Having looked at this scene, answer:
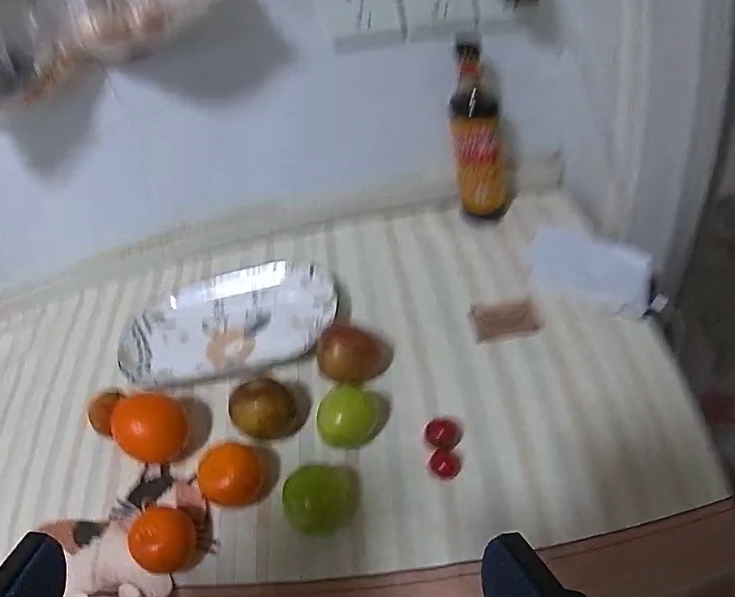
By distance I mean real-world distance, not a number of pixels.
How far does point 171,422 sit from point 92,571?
17.4 centimetres

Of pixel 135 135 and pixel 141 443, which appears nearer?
pixel 141 443

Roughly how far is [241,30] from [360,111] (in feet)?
0.579

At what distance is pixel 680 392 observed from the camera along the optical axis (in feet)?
1.438

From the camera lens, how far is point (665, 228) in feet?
1.925

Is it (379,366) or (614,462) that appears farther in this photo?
(379,366)

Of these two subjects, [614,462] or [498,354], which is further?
[498,354]

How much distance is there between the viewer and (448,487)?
0.408 metres

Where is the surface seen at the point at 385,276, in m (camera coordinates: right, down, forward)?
(0.022, -0.027, 0.611)

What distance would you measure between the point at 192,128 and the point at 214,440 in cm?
38.1

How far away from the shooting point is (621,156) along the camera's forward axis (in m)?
0.552

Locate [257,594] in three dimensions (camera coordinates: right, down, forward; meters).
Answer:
(-0.085, 0.243, 0.353)

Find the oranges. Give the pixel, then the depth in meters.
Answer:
(149, 424), 0.430 meters

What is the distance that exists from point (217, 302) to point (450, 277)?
28.7 cm

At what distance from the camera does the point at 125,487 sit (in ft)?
1.460

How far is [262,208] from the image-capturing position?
0.679 meters

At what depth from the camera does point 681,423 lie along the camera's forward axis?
1.359ft

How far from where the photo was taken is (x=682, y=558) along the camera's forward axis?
32.0cm
